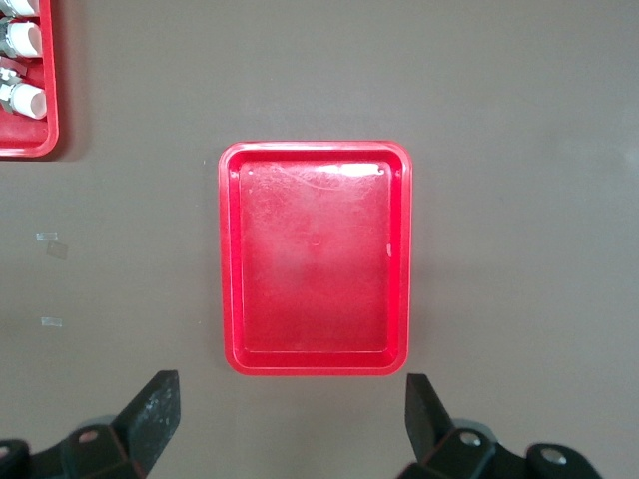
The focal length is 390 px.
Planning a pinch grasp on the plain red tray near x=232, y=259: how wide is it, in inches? About 11 in across.
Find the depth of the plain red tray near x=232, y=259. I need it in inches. Somewhere near 22 in.
